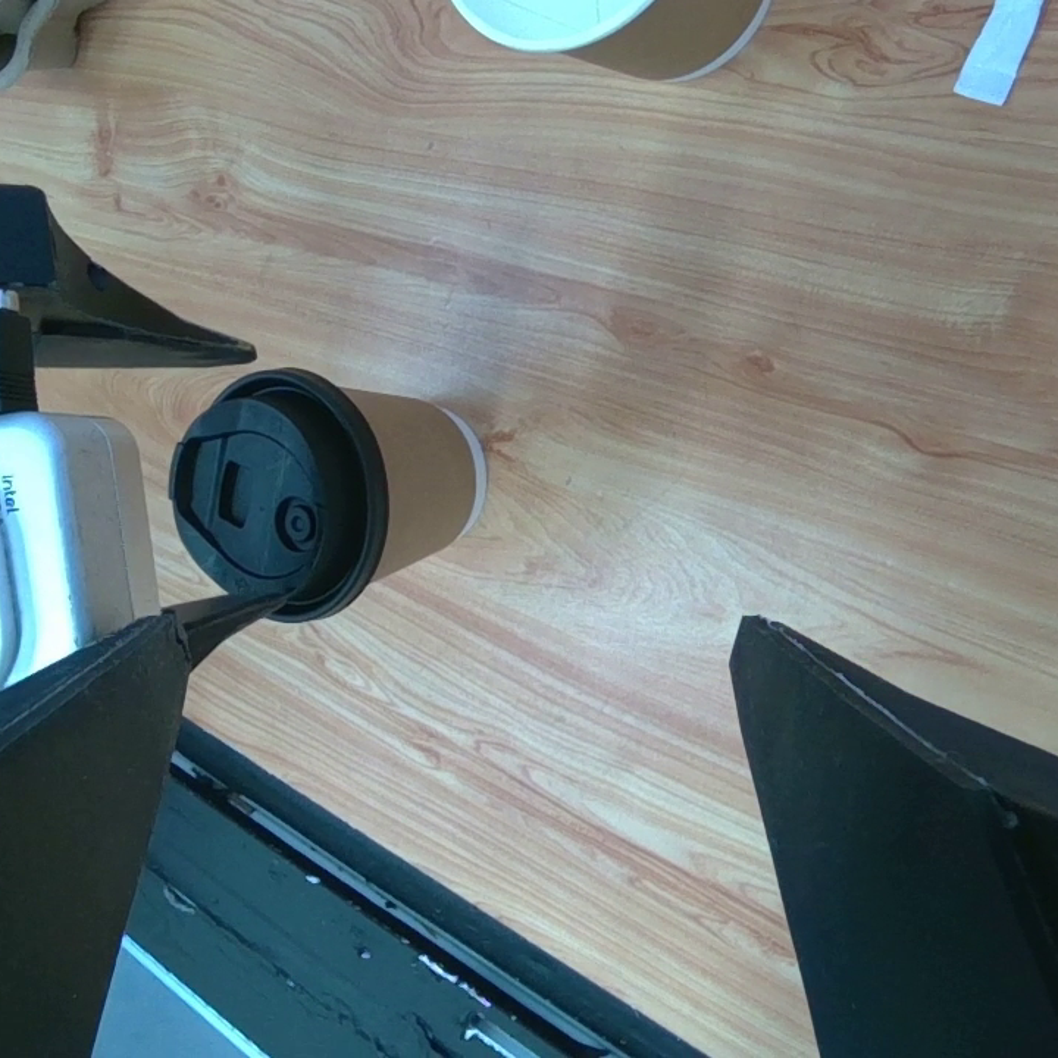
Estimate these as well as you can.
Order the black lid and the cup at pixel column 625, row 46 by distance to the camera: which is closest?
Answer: the cup
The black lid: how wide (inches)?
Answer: 3.2 inches
